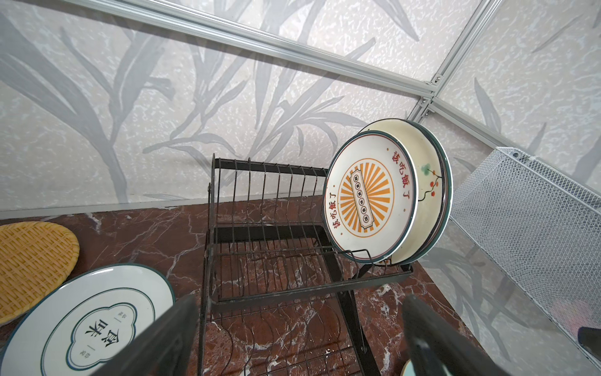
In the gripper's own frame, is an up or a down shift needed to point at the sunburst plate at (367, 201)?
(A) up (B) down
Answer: (B) down
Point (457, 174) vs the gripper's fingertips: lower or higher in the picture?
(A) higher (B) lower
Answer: (A) higher
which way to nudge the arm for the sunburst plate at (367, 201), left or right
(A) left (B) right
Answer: (B) right
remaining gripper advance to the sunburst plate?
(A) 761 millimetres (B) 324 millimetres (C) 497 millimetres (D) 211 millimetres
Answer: (D) 211 millimetres
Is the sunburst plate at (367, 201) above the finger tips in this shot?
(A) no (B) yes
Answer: (B) yes
